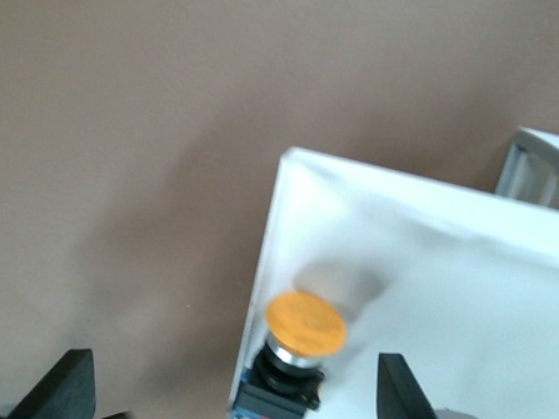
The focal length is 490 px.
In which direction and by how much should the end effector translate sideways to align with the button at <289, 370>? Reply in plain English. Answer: 2.0 centimetres to the right, more or less.
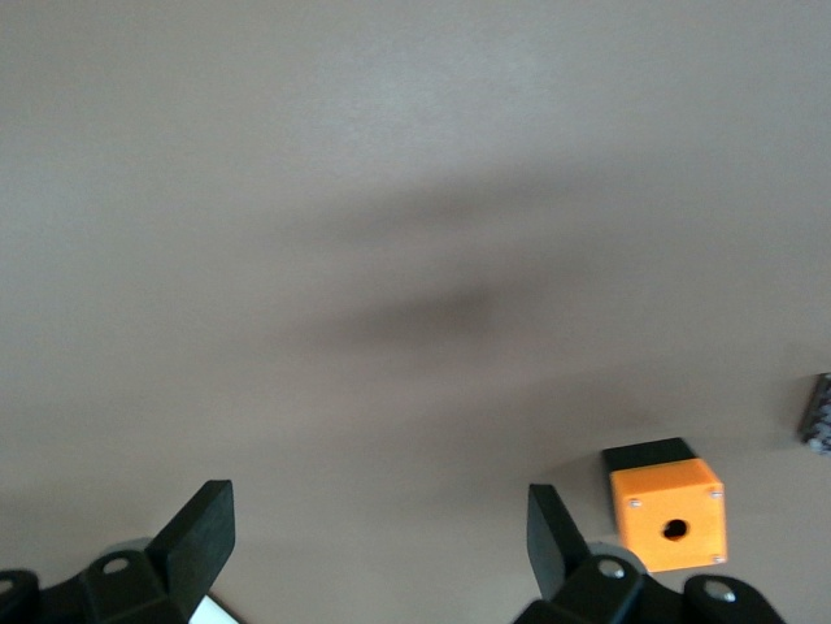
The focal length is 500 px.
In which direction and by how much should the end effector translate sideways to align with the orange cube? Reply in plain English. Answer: 20.2 centimetres to the right, more or less.
